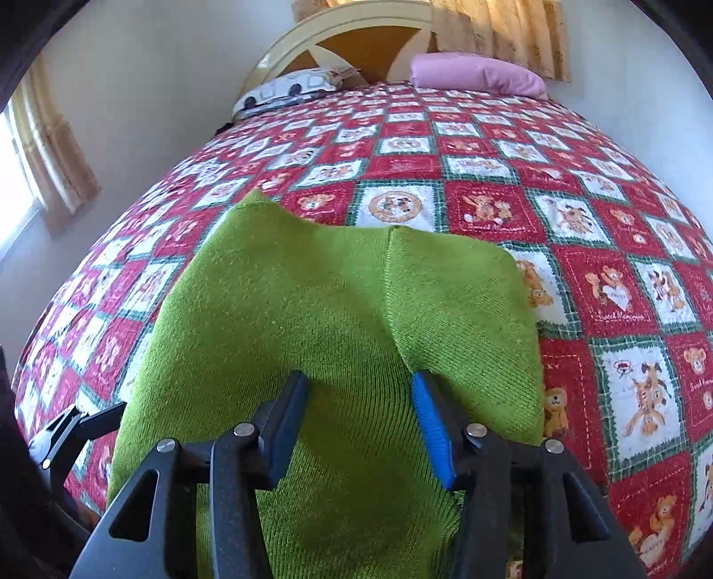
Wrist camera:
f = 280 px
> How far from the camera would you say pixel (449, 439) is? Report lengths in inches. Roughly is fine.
Around 3 in.
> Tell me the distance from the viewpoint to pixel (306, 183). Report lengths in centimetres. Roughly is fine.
I'd say 31 cm.
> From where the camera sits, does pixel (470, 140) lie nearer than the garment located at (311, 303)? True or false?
false
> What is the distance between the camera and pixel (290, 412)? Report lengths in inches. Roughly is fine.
Its depth is about 3 in.
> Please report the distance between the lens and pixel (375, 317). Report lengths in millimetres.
130 mm, roughly.
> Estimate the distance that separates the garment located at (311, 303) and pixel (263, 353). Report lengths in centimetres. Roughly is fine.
About 3 cm, straight-line.
